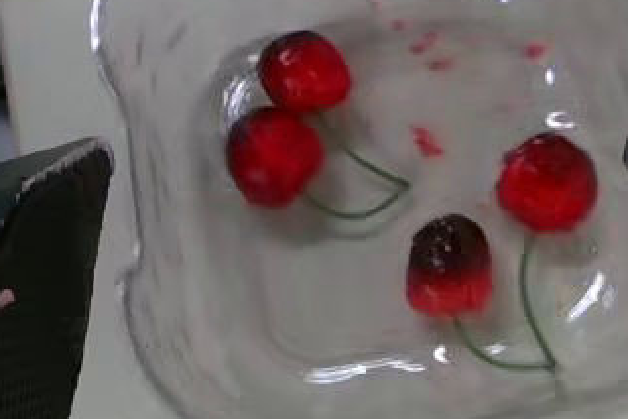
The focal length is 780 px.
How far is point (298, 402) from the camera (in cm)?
23.8
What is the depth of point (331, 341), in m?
0.242
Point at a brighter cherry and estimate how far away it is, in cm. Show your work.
Position in the image: (546, 185)
Endpoints: (513, 149), (582, 219)
Apparent size = √((582 - 513)² + (219 - 149)²) = 98 px
Physical size ≈ 2.8 cm
Depth = focal length × physical size / apparent size = 780 × 2.8 / 98 = 22.3 cm
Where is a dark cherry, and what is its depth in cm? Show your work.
Position in the image: (449, 262)
Endpoints: (449, 215), (449, 317)
Apparent size = 317 - 215 = 102 px
Physical size ≈ 3.0 cm
Depth = focal length × physical size / apparent size = 780 × 3.0 / 102 = 22.9 cm
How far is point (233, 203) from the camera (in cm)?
26.3
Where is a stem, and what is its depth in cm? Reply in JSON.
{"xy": [463, 333], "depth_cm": 23.4}
